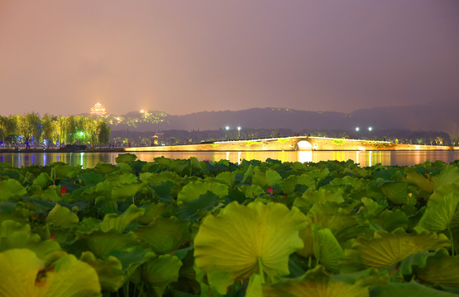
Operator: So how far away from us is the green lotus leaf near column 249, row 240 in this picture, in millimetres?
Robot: It's about 2273mm away.
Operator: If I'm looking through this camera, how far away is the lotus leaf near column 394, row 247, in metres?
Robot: 2.569m, roughly.
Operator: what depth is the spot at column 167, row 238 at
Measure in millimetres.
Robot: Depth: 3012mm.
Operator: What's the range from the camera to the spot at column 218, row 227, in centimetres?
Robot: It's 226.0cm away.
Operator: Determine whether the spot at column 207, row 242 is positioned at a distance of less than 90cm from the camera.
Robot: no
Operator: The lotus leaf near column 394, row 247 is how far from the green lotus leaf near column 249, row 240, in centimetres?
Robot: I'd say 74.0cm.
